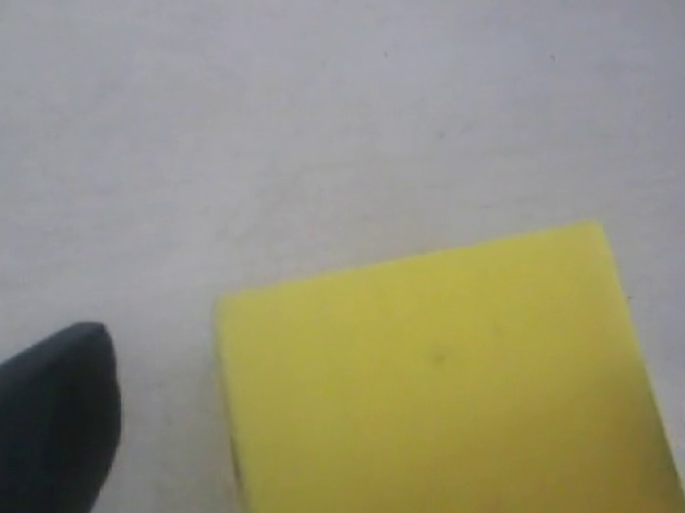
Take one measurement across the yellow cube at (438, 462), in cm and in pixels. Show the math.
True size ≈ 6.1 cm
Edges: (242, 502), (660, 419)
Size in pixels = √((660 - 242)² + (502 - 419)²) = 426 px
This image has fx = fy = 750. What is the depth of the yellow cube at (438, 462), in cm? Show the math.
Distance = focal length · true size / size in pixels = 750 · 6.1 / 426 = 10.7 cm
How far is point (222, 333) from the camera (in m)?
0.102
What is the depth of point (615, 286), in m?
0.117
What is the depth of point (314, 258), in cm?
16.9
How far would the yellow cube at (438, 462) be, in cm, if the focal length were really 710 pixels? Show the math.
Distance = focal length · true size / size in pixels = 710 · 6.1 / 426 = 10.2 cm
